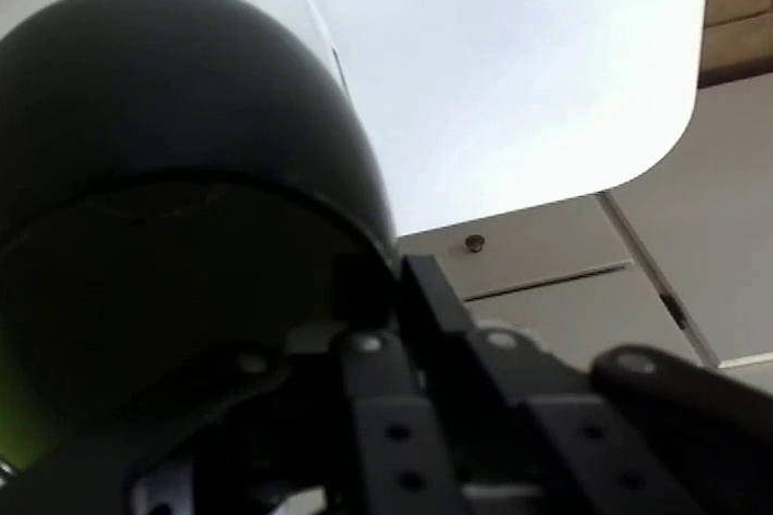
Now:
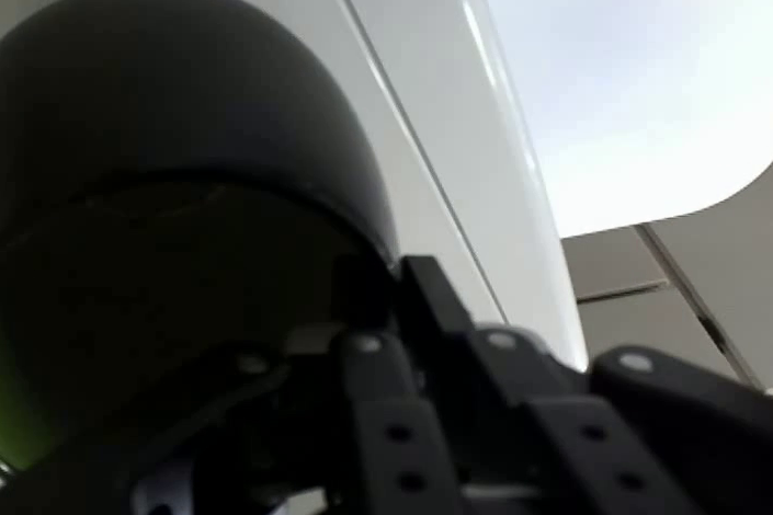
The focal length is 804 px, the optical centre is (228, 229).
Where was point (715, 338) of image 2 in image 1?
[675, 314]
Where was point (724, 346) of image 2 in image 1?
[683, 322]
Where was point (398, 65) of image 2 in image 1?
hidden
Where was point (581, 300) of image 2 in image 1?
[549, 281]
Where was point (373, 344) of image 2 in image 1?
on the gripper
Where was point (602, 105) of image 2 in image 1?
[505, 90]
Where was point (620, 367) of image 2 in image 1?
on the gripper
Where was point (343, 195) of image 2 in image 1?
moved
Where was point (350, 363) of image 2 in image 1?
on the gripper
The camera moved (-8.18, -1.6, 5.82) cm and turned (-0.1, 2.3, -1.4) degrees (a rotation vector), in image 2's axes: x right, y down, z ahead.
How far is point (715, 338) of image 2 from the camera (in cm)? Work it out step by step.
Same point in image 1: (675, 314)
Lens distortion: small
Without the rotation = (675, 314) rotated by (0.1, -2.3, 1.4) degrees = (631, 321)
Disparity in x = 631 - 715 = -84 px
Pixels from centre = 631 - 228 = 403 px
Depth = (focal length * move right - pixels from centre * move ahead) / disparity = (804 * (-8.18) - 403 * 5.82) / (-84) = (-6576.72 - 2345.46) / (-84) = -8922.18 / (-84) = 106.2 cm
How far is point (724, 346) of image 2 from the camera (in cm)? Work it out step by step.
Same point in image 1: (683, 322)
Lens distortion: small
Without the rotation = (683, 322) rotated by (0.1, -2.3, 1.4) degrees = (639, 329)
Disparity in x = 639 - 724 = -85 px
Pixels from centre = 639 - 228 = 411 px
Depth = (focal length * move right - pixels from centre * move ahead) / disparity = (804 * (-8.18) - 411 * 5.82) / (-85) = (-6576.72 - 2392.02) / (-85) = -8968.74 / (-85) = 105.5 cm
